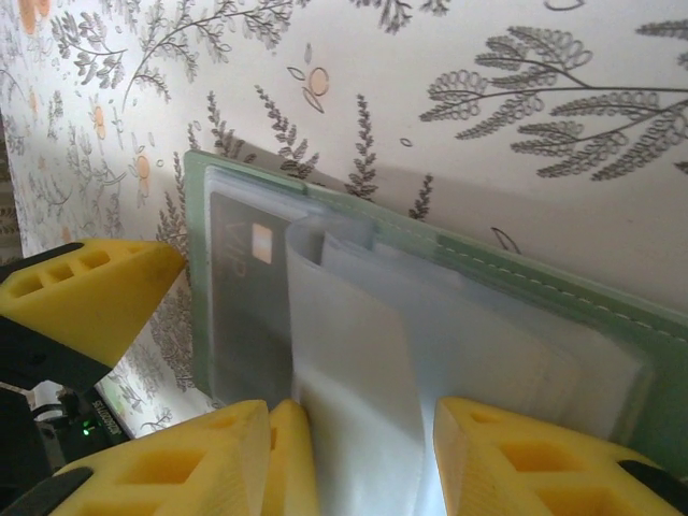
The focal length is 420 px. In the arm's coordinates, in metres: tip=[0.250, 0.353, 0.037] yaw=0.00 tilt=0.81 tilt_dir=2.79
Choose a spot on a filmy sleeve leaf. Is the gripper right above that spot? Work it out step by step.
Filmy sleeve leaf: pixel (355, 355)
Going straight down, the gripper lands at: (381, 400)
Offset right in the picture: about -0.007 m
Offset up in the picture: about 0.010 m
Picture right, in the arm's axes = (cos(yaw), sin(yaw)) = (cos(0.00), sin(0.00)) = (1.000, 0.000)
Picture up, in the arm's axes = (-sin(yaw), cos(yaw)) = (0.000, 1.000)
Move = offset right * picture right + offset up * picture up = -0.007 * (1.000, 0.000) + 0.010 * (0.000, 1.000) = (-0.007, 0.010) m
New position = tip + move = (0.250, 0.353) + (-0.007, 0.010) = (0.243, 0.363) m
Distance to move = sqrt((-0.007)^2 + 0.010^2) = 0.012 m
Lined up (within 0.02 m)? 0.012 < 0.02, so yes
